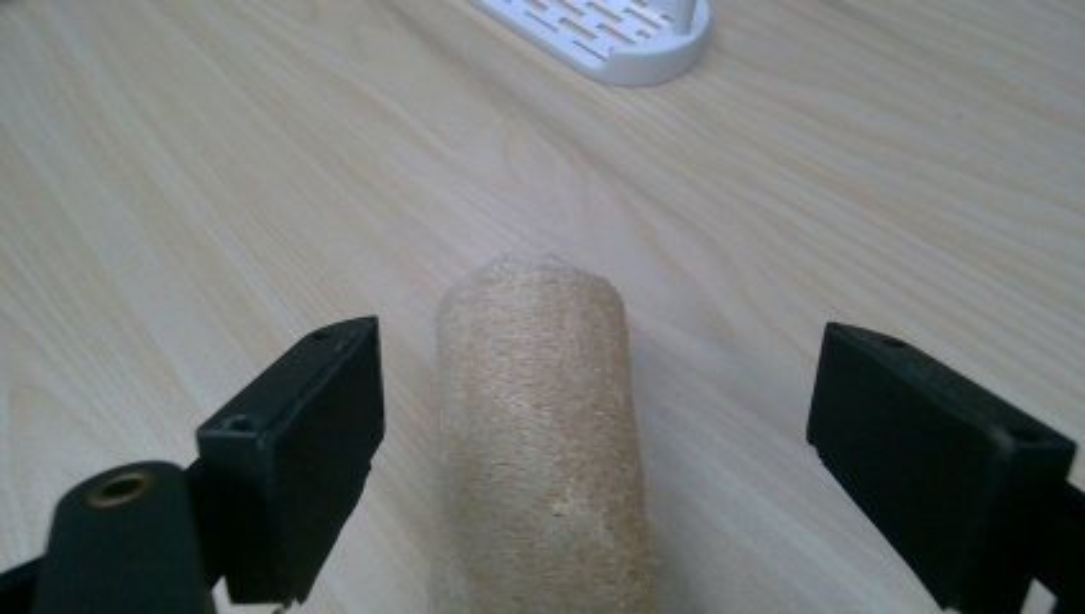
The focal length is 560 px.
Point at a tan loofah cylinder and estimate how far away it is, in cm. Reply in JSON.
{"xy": [543, 528], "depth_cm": 10.7}
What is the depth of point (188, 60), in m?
0.25
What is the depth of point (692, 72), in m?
0.24
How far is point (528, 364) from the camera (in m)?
0.12
